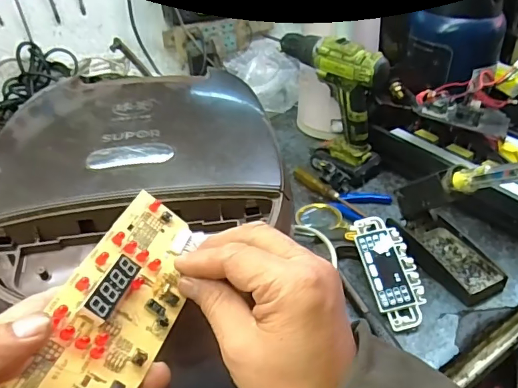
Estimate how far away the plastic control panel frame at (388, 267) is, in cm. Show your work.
Edges: (372, 216), (412, 329)
Real size: about 14.9 cm
Size in pixels = sqrt((412 - 372)^2 + (329 - 216)^2) = 120 px
Focal length: about 460 px
Distance from the camera = focal length * real size / size in pixels = 460 * 14.9 / 120 = 57.1 cm
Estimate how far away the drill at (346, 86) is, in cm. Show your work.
Edges: (316, 35), (356, 188)
Real size: about 26.0 cm
Size in pixels = sqrt((356 - 316)^2 + (188 - 35)^2) = 158 px
Distance from the camera = focal length * real size / size in pixels = 460 * 26.0 / 158 = 75.7 cm
